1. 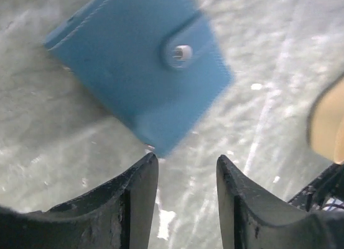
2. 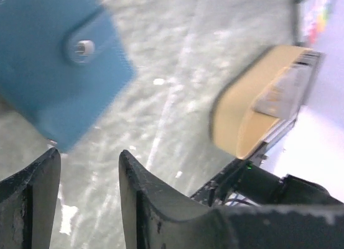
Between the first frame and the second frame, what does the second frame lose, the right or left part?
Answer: left
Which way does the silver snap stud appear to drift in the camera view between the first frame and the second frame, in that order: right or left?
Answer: left
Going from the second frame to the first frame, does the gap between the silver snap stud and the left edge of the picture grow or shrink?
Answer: grow
